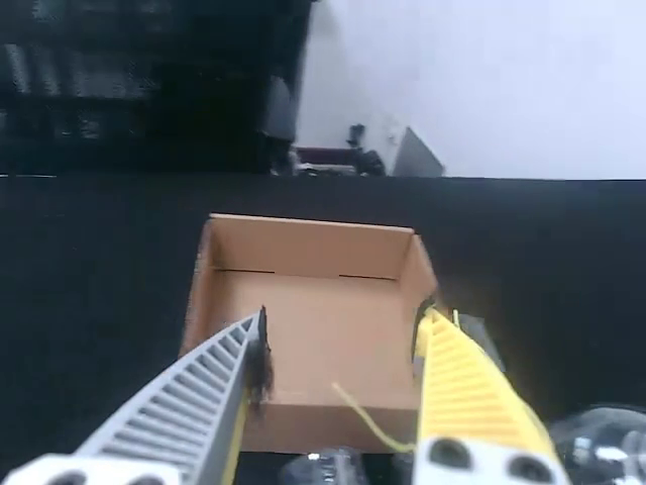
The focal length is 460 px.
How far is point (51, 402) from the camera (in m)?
0.26
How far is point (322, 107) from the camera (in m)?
1.94
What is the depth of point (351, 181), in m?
0.51
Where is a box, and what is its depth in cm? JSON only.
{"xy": [314, 252], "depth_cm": 35.9}
